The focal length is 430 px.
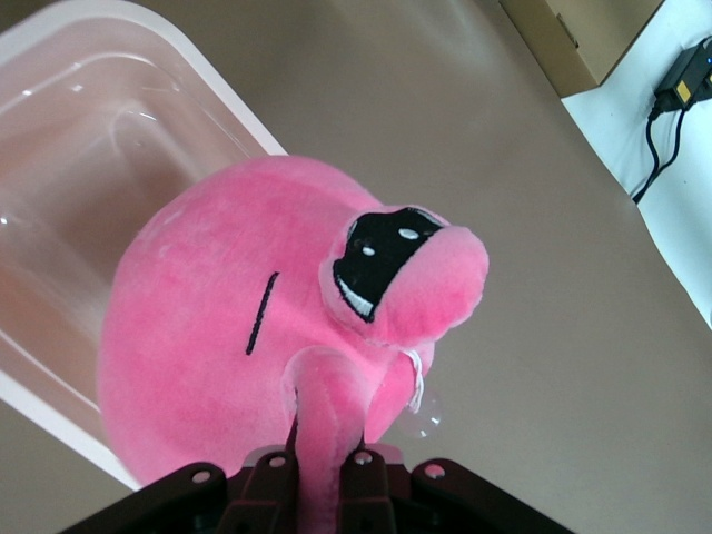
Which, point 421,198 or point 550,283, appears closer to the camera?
point 421,198

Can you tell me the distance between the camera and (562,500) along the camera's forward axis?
657mm

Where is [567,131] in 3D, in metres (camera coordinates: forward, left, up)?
(0.621, -0.304, 0.199)

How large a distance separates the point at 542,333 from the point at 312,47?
0.487 m

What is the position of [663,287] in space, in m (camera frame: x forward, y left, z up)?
(0.726, -0.520, -0.032)

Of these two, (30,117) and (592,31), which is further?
(592,31)

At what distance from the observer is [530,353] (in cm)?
61.5

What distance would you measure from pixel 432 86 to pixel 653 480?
76.0 centimetres

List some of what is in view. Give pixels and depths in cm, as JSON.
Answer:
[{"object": "toy", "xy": [246, 335], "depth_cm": 20.5}]

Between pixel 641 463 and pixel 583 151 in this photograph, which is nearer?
pixel 583 151

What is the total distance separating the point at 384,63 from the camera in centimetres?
50.2

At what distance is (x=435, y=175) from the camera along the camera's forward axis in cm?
53.6

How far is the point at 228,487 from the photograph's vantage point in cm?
11.1

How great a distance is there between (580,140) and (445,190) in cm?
25.2

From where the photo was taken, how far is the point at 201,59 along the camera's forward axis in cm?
30.3

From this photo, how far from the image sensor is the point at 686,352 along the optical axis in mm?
761

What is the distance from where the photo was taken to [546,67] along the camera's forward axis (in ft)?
1.944
